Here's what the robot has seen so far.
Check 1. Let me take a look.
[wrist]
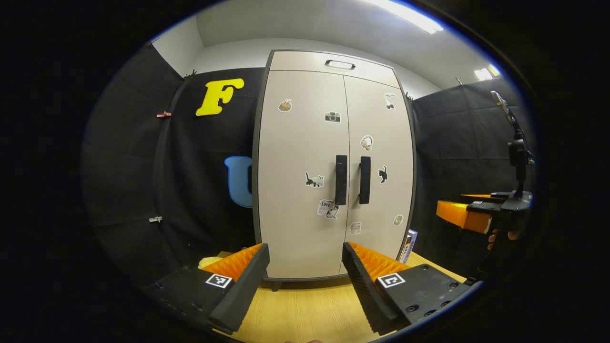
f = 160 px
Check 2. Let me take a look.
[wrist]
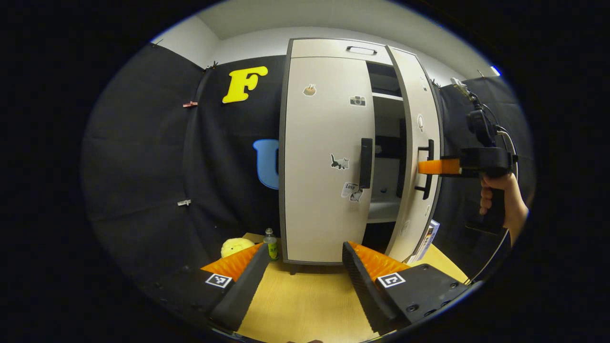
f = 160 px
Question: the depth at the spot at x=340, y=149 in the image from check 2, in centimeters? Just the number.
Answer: 40.3

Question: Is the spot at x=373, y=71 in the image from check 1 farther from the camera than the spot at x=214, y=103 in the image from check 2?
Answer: no

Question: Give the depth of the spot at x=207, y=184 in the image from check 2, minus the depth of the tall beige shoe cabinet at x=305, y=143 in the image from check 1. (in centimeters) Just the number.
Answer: 43.4

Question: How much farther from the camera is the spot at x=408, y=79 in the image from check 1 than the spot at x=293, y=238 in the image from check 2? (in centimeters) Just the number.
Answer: 58.4

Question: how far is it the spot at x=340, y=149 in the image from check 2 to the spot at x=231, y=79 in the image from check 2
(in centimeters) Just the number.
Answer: 94.1

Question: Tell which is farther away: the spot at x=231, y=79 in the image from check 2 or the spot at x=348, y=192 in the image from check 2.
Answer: spot at x=231, y=79 in the image from check 2

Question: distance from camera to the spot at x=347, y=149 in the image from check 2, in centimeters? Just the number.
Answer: 40.0

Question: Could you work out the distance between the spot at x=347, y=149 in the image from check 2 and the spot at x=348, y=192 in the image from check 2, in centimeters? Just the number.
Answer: 13.8

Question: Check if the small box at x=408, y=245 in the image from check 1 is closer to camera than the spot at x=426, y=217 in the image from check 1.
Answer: yes

